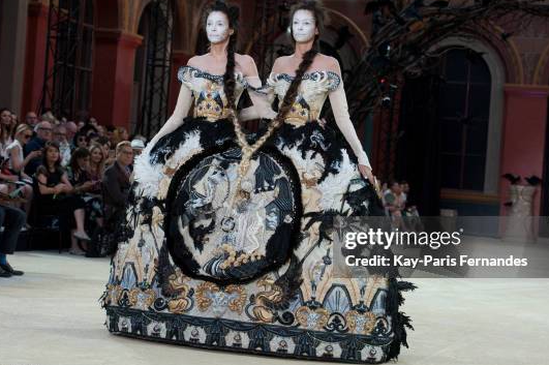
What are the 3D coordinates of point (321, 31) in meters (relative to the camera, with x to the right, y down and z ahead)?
(0.24, -0.77, 5.69)

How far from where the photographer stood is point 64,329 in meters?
5.54

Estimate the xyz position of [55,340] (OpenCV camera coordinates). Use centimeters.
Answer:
(-101, 73, 515)

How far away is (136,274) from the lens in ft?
17.8

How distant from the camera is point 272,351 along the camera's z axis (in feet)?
16.8

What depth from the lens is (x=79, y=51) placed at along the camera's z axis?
16.6m

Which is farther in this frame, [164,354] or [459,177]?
[459,177]

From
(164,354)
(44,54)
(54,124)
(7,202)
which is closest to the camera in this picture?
(164,354)

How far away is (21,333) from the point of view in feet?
17.3

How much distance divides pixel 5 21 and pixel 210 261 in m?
9.99

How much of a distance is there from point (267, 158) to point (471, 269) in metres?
7.03

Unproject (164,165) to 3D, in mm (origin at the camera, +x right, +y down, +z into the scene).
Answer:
(-546, -82, 5551)

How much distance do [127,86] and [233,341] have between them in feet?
41.6

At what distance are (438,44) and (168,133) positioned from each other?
1589 centimetres

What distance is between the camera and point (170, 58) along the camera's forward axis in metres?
15.9

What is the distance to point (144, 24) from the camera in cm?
1873

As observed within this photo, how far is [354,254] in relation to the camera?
515 centimetres

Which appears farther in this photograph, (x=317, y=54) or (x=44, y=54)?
(x=44, y=54)

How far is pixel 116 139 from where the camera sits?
42.3ft

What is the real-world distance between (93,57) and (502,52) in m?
7.95

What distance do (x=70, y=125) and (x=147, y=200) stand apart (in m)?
6.79

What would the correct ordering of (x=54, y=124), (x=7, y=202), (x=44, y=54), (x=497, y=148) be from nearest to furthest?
(x=7, y=202) < (x=54, y=124) < (x=44, y=54) < (x=497, y=148)
